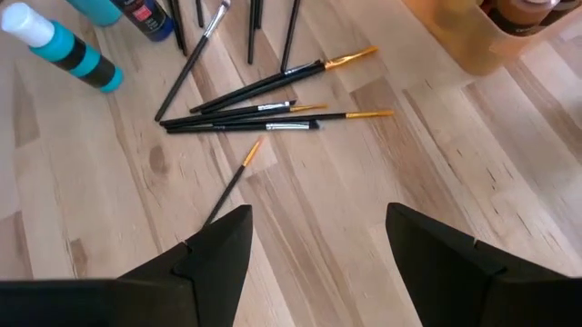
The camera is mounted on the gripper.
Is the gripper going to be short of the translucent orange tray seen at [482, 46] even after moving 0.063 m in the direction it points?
yes
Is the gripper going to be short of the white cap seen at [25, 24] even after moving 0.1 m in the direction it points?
yes
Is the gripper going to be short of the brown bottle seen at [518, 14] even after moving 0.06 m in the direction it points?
yes
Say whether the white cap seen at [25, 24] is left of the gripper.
yes
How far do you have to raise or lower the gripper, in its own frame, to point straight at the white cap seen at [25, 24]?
7.7 cm up
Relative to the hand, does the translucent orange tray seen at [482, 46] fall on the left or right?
right
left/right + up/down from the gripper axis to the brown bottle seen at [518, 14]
14.0 cm to the right; 8.1 cm up
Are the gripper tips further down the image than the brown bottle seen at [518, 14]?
yes
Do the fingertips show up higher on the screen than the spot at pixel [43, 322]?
yes
